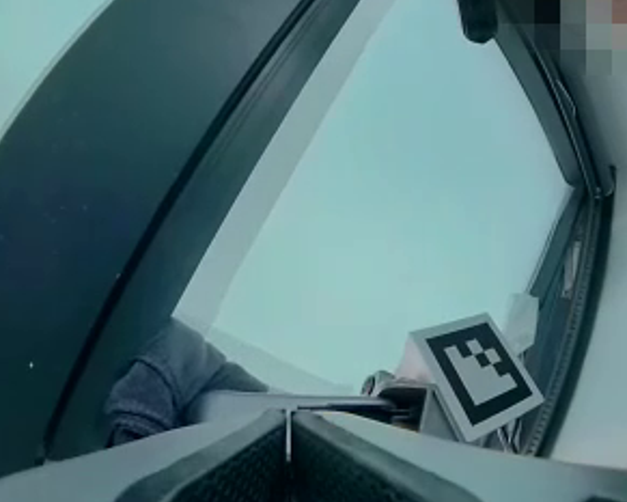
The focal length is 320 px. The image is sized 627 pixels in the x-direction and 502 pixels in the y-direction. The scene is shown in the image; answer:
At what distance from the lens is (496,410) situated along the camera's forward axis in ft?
0.504

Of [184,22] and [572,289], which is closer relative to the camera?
[184,22]

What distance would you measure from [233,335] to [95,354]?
0.838 ft

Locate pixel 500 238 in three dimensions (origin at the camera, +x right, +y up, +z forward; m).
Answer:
(0.406, 0.028, 0.660)

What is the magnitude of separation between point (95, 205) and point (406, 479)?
151 millimetres

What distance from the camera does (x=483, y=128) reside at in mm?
563

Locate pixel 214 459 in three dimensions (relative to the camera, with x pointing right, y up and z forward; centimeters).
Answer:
(-2.4, -5.3, 7.1)

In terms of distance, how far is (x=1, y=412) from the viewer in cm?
10.3

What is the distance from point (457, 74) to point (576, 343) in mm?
654

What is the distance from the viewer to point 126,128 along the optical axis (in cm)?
12.9

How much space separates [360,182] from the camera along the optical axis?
1.488ft

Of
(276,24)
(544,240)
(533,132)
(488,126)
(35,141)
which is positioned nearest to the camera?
(35,141)

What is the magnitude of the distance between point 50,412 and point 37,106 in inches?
5.58

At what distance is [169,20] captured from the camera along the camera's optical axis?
13.3 cm

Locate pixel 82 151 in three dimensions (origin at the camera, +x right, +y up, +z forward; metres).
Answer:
(-0.100, 0.044, 0.120)

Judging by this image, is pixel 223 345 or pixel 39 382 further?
pixel 223 345

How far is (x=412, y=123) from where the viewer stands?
47.9cm

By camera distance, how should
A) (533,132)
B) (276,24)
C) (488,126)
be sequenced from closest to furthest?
(276,24) < (488,126) < (533,132)

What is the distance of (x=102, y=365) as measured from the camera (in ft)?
0.486

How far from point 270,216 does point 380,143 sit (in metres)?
0.198

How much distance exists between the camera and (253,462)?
81 millimetres

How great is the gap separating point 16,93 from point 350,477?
1.236ft

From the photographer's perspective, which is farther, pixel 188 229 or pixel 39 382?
pixel 188 229
